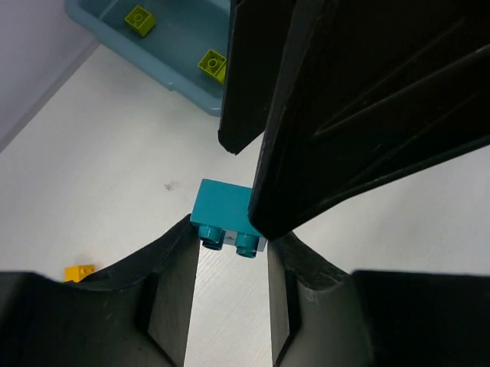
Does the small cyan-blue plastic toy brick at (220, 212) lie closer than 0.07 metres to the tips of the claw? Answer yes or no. yes
